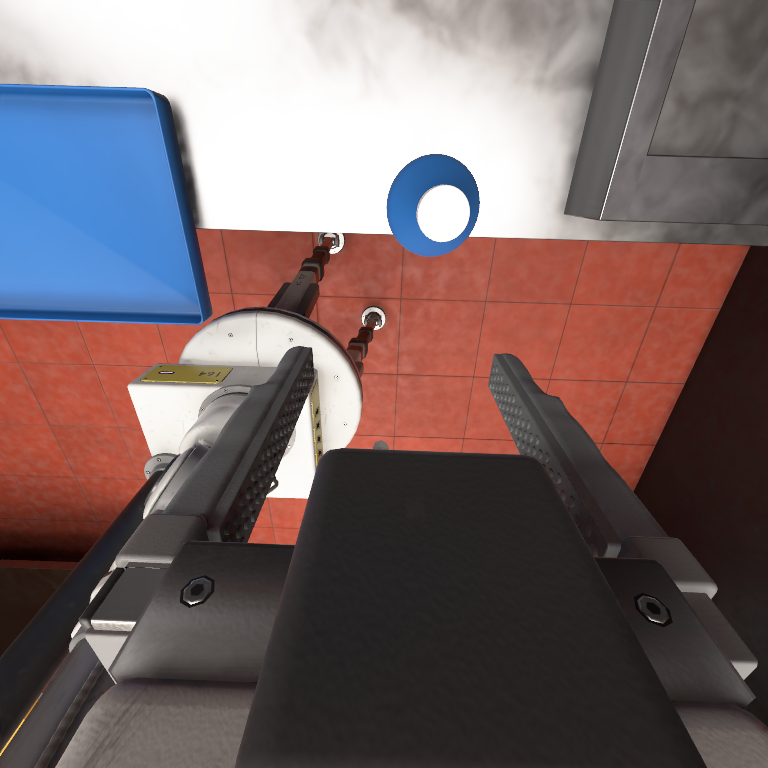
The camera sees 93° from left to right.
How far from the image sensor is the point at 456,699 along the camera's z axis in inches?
1.02

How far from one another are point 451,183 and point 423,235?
0.146 ft

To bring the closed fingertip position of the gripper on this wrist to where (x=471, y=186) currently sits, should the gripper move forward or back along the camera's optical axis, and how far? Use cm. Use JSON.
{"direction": "forward", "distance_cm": 14.5}

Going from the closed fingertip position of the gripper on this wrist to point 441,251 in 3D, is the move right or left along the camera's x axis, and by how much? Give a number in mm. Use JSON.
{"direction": "right", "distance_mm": 45}

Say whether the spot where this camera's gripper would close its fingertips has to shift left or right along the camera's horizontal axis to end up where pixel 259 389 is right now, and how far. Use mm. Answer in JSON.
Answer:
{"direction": "left", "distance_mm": 52}

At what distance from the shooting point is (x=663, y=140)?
0.423 metres

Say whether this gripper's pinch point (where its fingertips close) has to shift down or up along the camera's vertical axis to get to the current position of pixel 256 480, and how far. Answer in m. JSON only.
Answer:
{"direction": "down", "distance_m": 0.034}

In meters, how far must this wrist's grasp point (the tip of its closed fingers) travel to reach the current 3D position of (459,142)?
0.386

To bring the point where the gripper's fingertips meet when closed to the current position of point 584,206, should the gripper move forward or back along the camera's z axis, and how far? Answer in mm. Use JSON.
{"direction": "forward", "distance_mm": 244}

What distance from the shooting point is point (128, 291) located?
517 millimetres

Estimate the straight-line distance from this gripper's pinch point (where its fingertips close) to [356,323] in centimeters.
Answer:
133.5

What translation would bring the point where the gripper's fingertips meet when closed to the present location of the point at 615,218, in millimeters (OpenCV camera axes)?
(233, -165, 213)

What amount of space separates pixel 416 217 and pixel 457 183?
5.3 centimetres

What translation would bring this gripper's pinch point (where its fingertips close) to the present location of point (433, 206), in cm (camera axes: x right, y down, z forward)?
(2.7, -12.0, 9.4)

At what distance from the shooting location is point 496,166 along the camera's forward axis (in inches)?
17.26

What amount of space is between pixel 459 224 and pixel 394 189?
8.8 centimetres

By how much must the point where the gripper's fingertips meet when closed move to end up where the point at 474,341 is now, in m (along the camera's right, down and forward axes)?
(0.364, -0.167, 1.335)

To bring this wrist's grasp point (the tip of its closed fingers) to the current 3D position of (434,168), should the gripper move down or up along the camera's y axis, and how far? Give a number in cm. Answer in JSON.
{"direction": "up", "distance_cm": 17.0}

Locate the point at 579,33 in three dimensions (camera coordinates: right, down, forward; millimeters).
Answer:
(203, -365, 380)

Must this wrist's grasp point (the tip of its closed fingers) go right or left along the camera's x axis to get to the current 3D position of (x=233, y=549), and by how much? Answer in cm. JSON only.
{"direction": "left", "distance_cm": 3.3}
